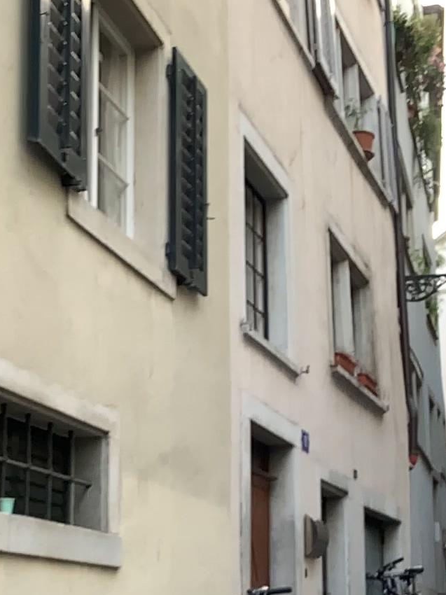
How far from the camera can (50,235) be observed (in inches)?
193

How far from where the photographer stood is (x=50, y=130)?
4.90 metres

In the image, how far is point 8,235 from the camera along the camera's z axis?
4526 millimetres

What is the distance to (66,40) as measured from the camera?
505 cm

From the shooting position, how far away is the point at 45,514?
15.4ft
